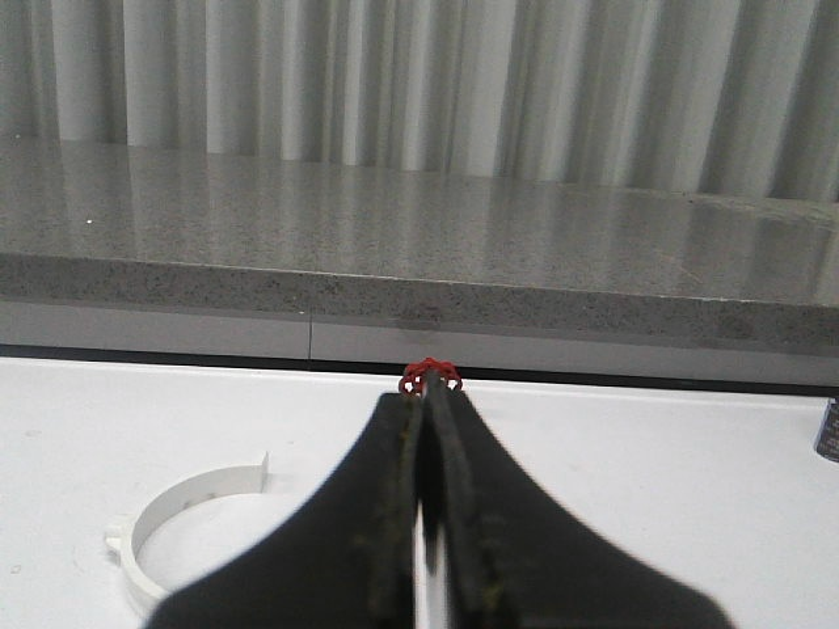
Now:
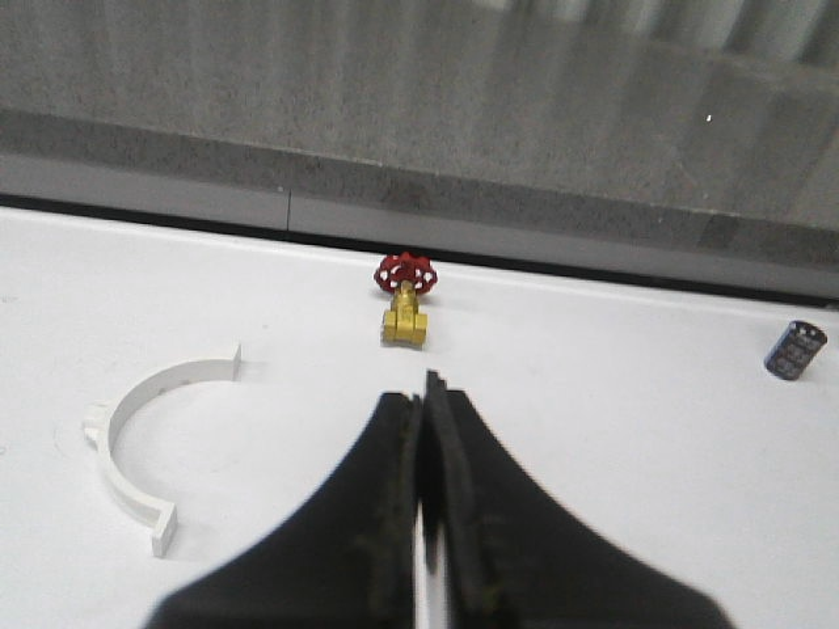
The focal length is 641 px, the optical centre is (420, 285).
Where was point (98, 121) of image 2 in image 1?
[131, 261]
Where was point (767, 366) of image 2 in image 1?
[818, 450]
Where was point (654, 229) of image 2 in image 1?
[671, 324]
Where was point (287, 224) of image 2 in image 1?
[309, 353]
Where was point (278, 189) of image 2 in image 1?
[300, 314]
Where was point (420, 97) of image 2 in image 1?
[427, 234]
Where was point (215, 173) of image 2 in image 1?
[239, 303]
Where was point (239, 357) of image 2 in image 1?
[266, 467]
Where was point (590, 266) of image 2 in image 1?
[614, 370]
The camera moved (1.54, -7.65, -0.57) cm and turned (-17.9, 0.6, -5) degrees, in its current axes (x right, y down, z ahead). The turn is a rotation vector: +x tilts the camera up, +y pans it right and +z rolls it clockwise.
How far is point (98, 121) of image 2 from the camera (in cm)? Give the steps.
Match in image 1: (131, 261)
Lens distortion: small
Without the rotation = (131, 261) rotated by (17.9, -0.6, 5) degrees = (115, 22)
Parallax in y = 22 − 121 = -99 px
Pixels from centre = 22 − 285 = -263 px
Depth = (focal length × move down − pixels from centre × move ahead) ÷ parallax = (641 × (-7.65) − (-263) × (-0.57)) ÷ (-99) = (-4903.65 − 149.91) ÷ (-99) = -5053.56 ÷ (-99) = 51.0 cm
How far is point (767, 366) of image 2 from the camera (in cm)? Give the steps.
Match in image 1: (818, 450)
Lens distortion: small
Without the rotation = (818, 450) rotated by (17.9, -0.6, 5) degrees = (787, 278)
Parallax in y = 278 − 366 = -88 px
Pixels from centre = 278 − 285 = -7 px
Depth = (focal length × move down − pixels from centre × move ahead) ÷ parallax = (641 × (-7.65) − (-7) × (-0.57)) ÷ (-88) = (-4903.65 − 3.99) ÷ (-88) = -4907.64 ÷ (-88) = 55.8 cm
